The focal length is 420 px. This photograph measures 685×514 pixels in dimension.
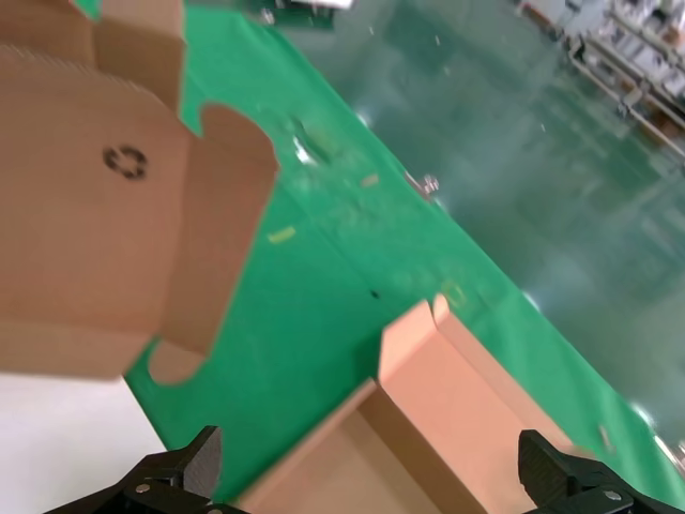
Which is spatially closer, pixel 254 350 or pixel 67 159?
pixel 67 159

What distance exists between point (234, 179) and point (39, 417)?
9.43 inches

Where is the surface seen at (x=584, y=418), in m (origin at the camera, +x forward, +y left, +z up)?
(0.593, -0.343, -0.226)

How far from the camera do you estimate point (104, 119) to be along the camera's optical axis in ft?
0.706

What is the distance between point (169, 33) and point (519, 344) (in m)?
0.589

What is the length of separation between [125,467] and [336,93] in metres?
0.739

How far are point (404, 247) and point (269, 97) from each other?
35.4 cm

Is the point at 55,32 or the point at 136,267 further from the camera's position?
the point at 136,267

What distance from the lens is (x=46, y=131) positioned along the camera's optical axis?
0.213m

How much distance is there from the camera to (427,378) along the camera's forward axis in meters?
0.504

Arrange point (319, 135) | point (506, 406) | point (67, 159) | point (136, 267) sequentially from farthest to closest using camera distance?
point (319, 135), point (506, 406), point (136, 267), point (67, 159)

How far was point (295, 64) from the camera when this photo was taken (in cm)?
84.4

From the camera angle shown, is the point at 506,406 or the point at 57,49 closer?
the point at 57,49

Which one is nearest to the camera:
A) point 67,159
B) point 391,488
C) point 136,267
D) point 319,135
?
point 67,159

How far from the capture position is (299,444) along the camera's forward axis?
38.6cm

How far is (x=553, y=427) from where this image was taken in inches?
21.76

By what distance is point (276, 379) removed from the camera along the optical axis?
16.38 inches

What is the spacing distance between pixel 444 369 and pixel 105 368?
1.228ft

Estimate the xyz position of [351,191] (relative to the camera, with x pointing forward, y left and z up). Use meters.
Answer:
(0.668, -0.011, 0.109)

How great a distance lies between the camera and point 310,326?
1.557 ft

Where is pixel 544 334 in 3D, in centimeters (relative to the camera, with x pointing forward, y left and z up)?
(66.8, -31.9, -12.0)

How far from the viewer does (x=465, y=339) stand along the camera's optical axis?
574 mm

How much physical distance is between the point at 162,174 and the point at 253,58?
2.059 feet
